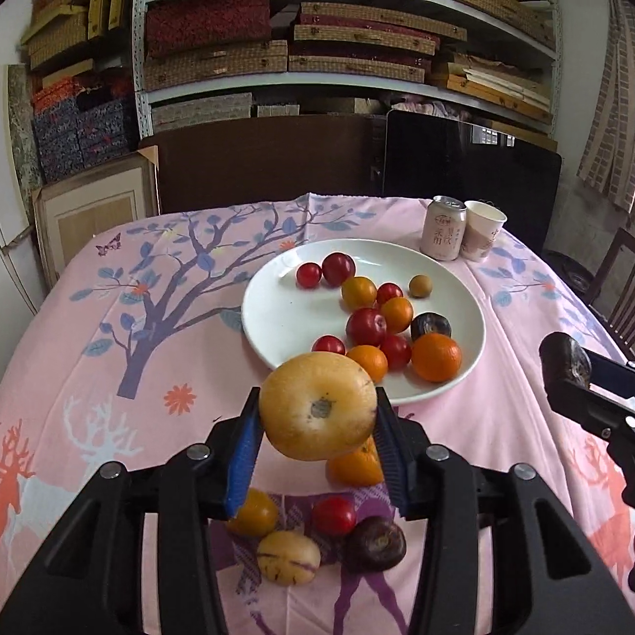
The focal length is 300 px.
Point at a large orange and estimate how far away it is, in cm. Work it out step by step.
Location: (436, 358)
Opposite edges: (436, 332), (436, 382)
Span in the image = 382 - 332 = 50 px
Actual span ≈ 4.3 cm
Depth = focal length * actual span / span in the image = 300 * 4.3 / 50 = 25.8 cm
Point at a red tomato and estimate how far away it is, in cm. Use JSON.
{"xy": [333, 514], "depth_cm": 16.4}
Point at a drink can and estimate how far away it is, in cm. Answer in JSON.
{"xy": [447, 215], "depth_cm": 38.7}
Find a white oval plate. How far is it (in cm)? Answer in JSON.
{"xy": [284, 318], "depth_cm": 32.2}
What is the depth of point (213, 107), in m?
0.87
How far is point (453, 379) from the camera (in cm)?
23.1
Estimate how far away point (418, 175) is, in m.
1.01
